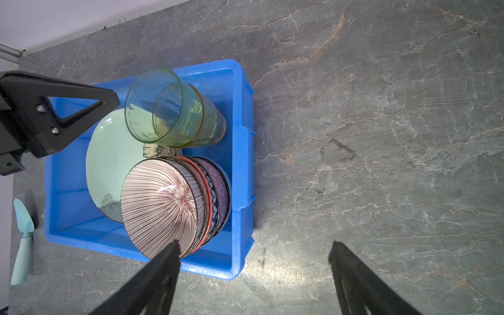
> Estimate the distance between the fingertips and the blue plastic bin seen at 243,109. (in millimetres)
Around 157 mm to the blue plastic bin seen at 243,109.
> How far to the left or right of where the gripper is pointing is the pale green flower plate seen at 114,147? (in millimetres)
From here, 272 mm to the left.
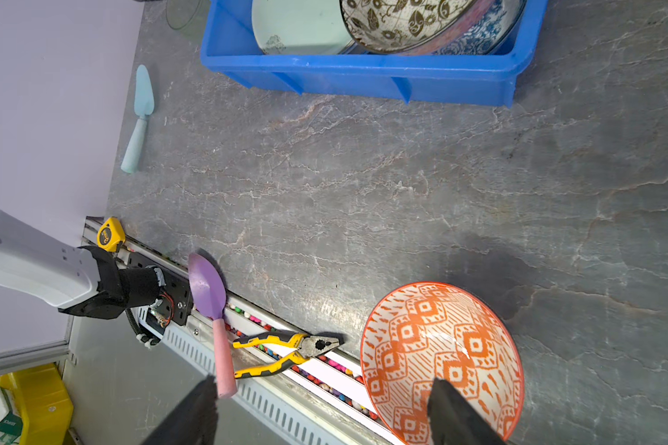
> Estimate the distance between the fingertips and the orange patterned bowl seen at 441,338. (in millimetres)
Around 210 mm to the orange patterned bowl seen at 441,338.
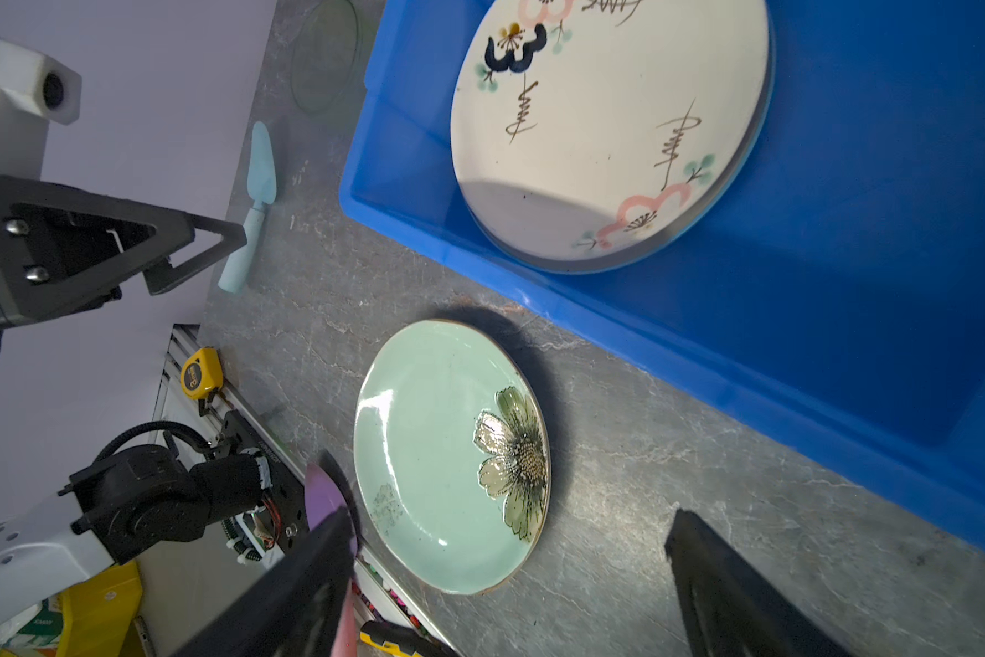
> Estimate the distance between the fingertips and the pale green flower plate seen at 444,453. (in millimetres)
Around 230 mm to the pale green flower plate seen at 444,453.
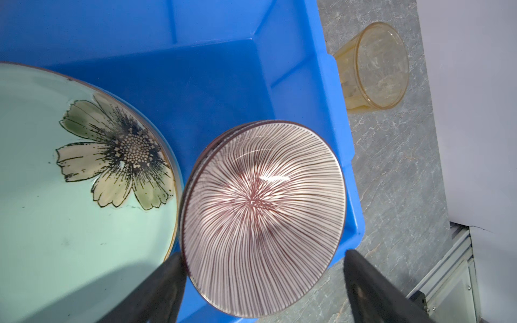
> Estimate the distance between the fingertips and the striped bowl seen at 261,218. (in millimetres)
Around 61 mm to the striped bowl seen at 261,218.
